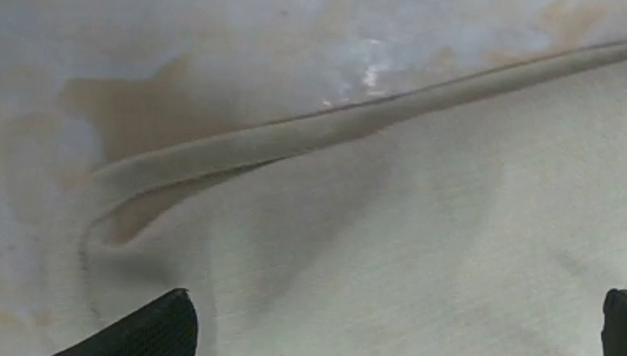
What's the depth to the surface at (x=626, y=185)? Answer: In this image, the depth of the surface at (x=626, y=185) is roughly 9.0 inches.
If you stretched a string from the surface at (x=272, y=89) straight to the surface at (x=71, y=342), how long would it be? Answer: The straight-line distance between the surface at (x=272, y=89) and the surface at (x=71, y=342) is 3.2 inches.
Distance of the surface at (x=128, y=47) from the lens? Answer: Relative to the camera, the surface at (x=128, y=47) sits at a depth of 6.6 inches.
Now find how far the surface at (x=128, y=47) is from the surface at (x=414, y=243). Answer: The actual distance between the surface at (x=414, y=243) and the surface at (x=128, y=47) is close to 3.8 inches.
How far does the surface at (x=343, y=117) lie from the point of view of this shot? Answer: The distance from the camera to the surface at (x=343, y=117) is 7.5 inches.
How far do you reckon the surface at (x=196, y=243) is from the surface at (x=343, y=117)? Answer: Going straight from the surface at (x=196, y=243) to the surface at (x=343, y=117) covers 2.0 inches.
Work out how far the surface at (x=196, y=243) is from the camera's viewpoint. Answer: The distance from the camera to the surface at (x=196, y=243) is 7.3 inches.
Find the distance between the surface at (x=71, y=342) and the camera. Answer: The camera sees the surface at (x=71, y=342) at a depth of 7.2 inches.
